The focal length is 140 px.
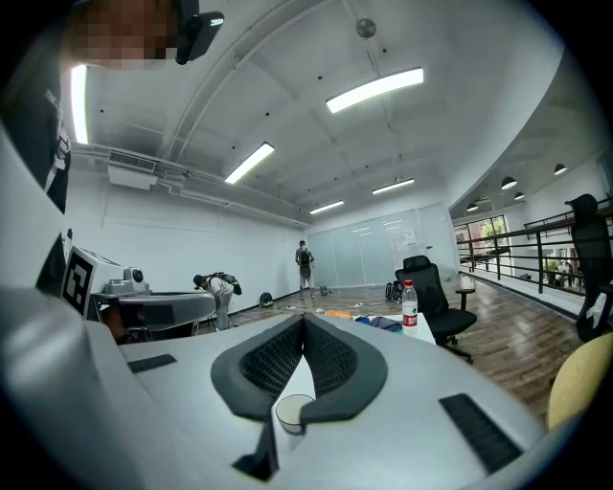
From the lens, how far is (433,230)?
3894 millimetres

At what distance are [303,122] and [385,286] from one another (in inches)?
207.95

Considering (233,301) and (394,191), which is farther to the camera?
(394,191)

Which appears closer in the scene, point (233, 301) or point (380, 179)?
point (233, 301)

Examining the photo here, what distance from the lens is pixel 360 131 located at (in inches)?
108.24

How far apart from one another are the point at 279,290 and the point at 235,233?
2.53 meters

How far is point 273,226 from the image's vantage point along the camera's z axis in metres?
5.34

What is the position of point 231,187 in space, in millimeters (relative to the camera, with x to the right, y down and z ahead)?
(-2044, -1544, 3710)

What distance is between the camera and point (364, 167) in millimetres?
4219

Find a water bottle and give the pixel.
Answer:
(409, 307)

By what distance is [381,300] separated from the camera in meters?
3.18

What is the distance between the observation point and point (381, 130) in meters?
2.67

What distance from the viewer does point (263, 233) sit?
4.91m

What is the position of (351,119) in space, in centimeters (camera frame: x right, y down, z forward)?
(100.5, -254.9, 239.5)

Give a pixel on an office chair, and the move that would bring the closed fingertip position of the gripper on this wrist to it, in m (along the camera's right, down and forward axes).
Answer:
[434, 293], offset (1.448, 0.519, 1.118)

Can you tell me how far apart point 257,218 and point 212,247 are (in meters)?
1.84

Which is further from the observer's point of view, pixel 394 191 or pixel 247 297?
pixel 394 191

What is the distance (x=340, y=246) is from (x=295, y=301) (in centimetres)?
280.8

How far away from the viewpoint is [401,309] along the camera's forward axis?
2385 millimetres
